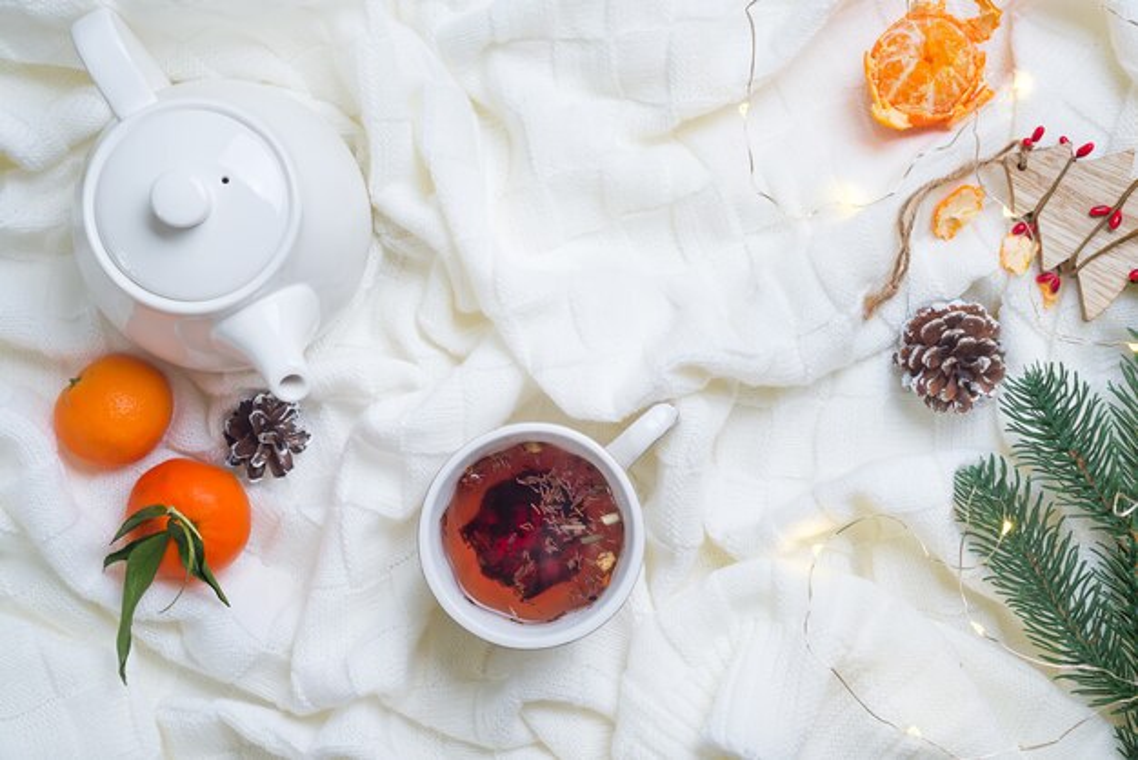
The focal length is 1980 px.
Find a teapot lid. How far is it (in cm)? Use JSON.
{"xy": [193, 202], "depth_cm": 77.8}
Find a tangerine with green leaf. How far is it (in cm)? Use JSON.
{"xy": [179, 533], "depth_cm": 84.6}
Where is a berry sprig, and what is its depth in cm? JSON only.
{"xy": [1097, 211], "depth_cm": 86.6}
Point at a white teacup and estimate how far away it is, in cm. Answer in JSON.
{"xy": [620, 495], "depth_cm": 84.0}
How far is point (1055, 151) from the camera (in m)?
0.868
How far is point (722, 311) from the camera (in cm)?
87.1
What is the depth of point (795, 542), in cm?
87.6
